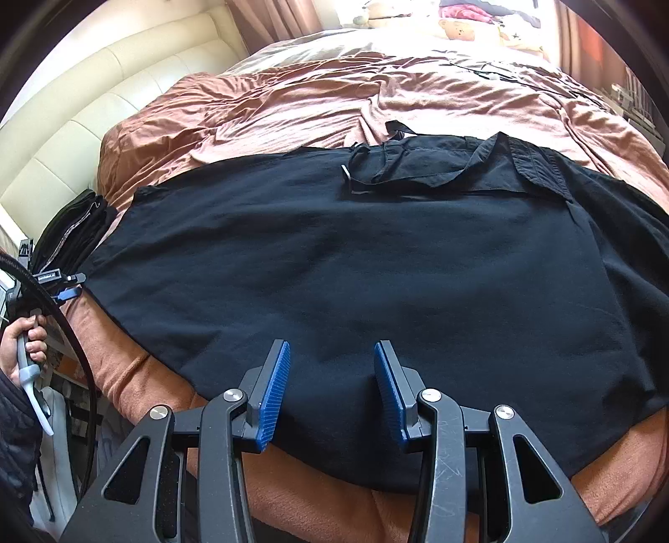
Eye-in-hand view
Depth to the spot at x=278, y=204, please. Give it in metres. 0.221
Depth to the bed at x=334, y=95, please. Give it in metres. 0.436
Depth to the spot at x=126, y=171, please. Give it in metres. 0.487
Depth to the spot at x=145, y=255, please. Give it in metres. 0.244
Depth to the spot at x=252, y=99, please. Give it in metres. 0.515
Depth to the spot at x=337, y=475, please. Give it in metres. 0.107
